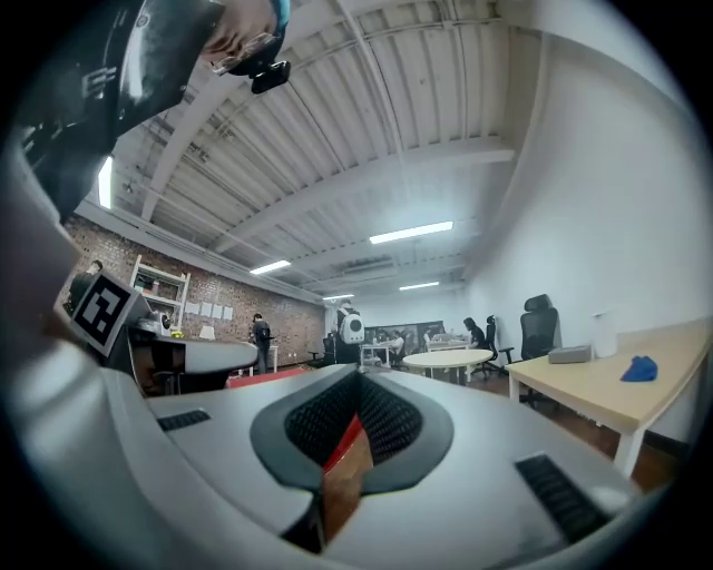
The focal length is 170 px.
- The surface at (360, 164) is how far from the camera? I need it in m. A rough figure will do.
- It's roughly 1.81 m from the lens.
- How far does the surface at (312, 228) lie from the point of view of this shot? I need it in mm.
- 3053 mm from the camera.
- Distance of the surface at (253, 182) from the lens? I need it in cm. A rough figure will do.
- About 190 cm.
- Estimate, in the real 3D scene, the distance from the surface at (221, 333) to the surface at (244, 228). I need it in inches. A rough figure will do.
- Roughly 101 in.
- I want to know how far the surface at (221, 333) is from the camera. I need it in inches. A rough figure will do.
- About 127 in from the camera.
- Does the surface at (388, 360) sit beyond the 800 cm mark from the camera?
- No.
